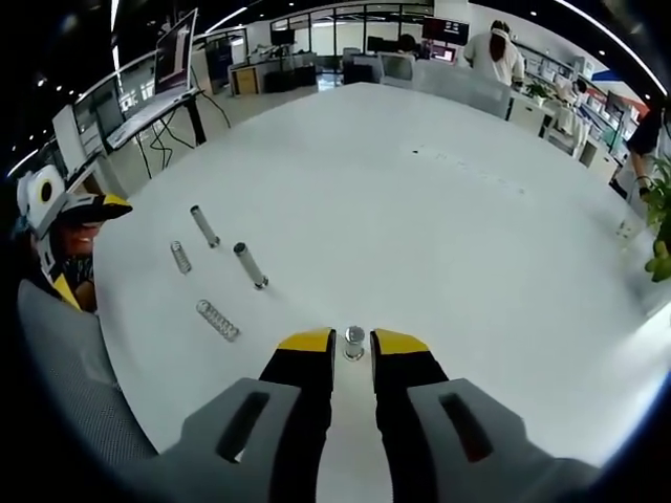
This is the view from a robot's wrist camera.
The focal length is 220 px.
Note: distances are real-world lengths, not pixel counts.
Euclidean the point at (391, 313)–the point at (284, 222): 177 millimetres
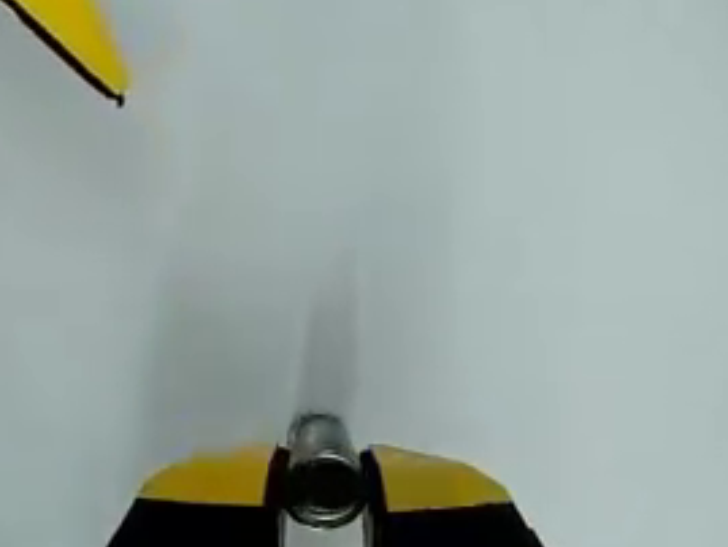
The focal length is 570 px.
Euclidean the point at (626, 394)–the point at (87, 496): 172 millimetres
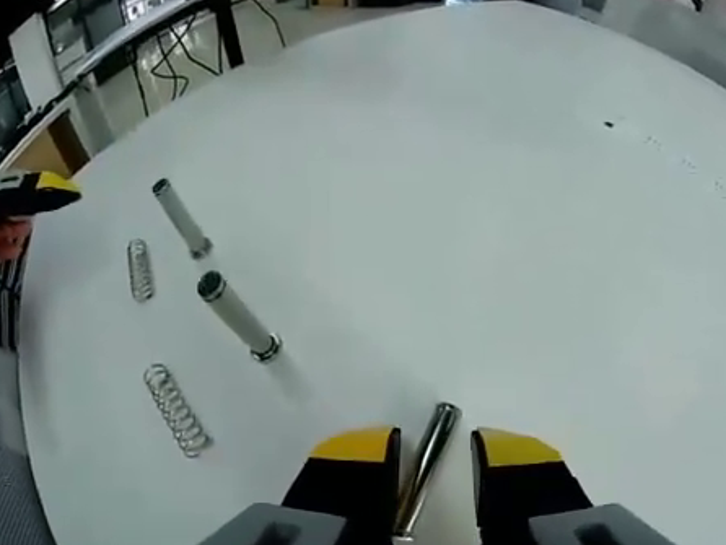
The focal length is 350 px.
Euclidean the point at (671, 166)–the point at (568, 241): 219 millimetres
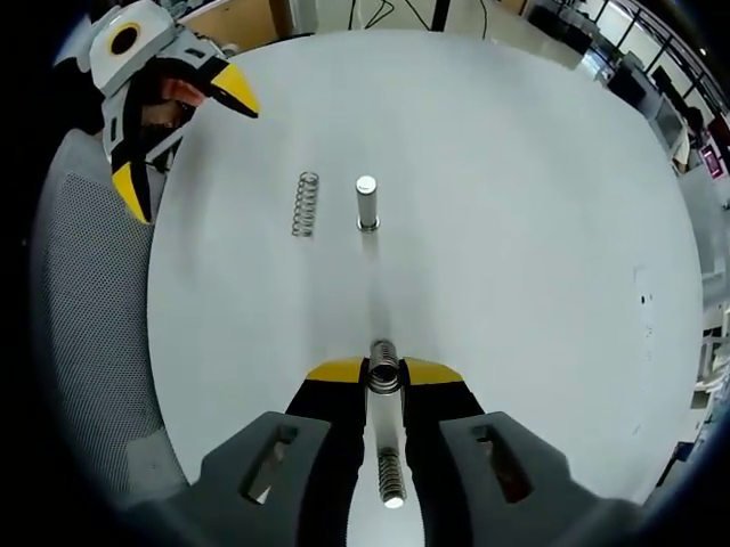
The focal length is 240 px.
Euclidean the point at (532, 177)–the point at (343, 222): 203 millimetres
